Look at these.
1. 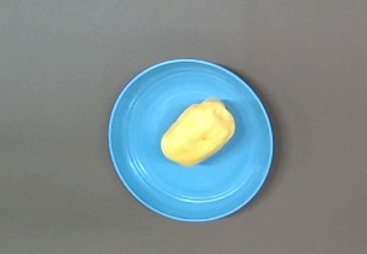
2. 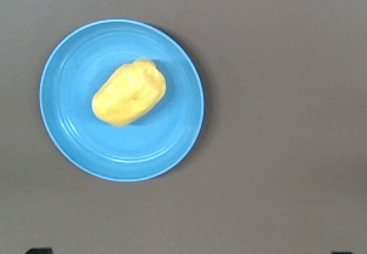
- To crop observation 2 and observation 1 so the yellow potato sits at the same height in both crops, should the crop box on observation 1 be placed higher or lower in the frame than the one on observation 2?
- Lower
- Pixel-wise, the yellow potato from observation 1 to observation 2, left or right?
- Left
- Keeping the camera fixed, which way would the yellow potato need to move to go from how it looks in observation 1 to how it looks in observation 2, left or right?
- Left
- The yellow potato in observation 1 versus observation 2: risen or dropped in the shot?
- Dropped
